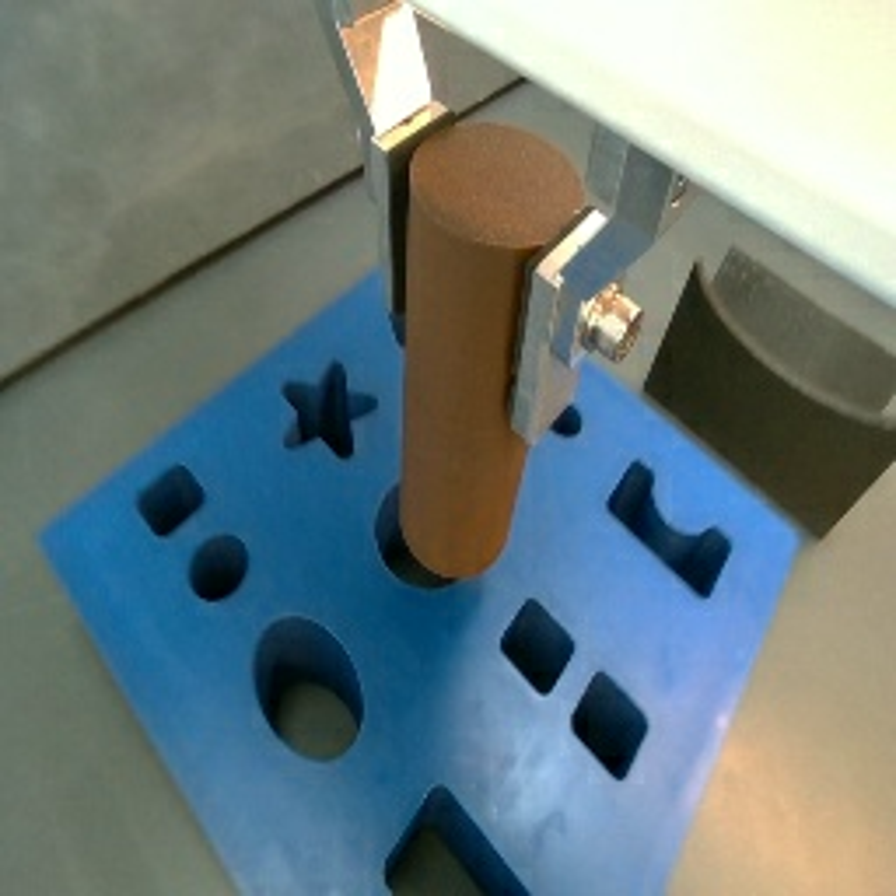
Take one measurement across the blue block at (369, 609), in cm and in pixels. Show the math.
True size ≈ 25.3 cm
Edges: (88, 493), (715, 752)
Apparent size = √((715 - 88)² + (752 - 493)²) = 678 px
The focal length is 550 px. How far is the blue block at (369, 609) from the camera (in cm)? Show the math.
Depth = focal length · true size / apparent size = 550 · 25.3 / 678 = 20.5 cm
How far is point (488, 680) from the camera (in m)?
0.201
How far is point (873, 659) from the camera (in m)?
0.274
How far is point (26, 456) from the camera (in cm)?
28.6
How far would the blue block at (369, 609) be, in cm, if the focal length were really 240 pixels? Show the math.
Depth = focal length · true size / apparent size = 240 · 25.3 / 678 = 9.0 cm
